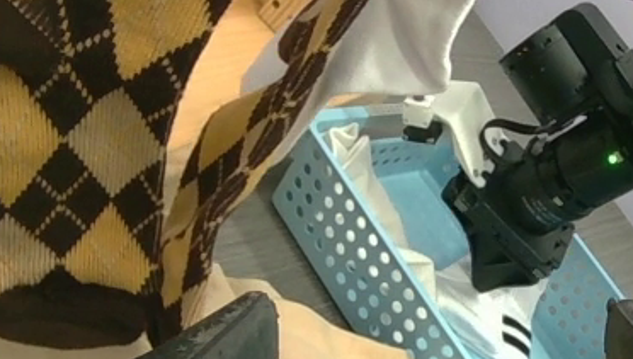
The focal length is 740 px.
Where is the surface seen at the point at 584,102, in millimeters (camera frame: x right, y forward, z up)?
(166, 439, 48)

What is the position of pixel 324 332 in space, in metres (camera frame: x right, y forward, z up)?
(0.005, 0.426, -0.088)

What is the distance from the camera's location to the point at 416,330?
0.468 metres

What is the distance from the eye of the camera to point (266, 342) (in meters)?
0.140

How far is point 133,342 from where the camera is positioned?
37.0 centimetres

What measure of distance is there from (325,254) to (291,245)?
34mm

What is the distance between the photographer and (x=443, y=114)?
0.501 metres

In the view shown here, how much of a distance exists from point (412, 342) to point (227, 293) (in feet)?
0.408

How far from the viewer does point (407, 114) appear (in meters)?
0.512

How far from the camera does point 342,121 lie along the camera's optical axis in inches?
21.17

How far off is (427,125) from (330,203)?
8.6 centimetres

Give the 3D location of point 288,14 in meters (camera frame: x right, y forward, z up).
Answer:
(-0.023, 0.700, 0.151)

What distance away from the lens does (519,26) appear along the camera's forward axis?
0.981 metres

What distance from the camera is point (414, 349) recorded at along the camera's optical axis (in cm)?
47.3

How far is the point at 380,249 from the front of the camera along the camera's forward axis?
1.578ft
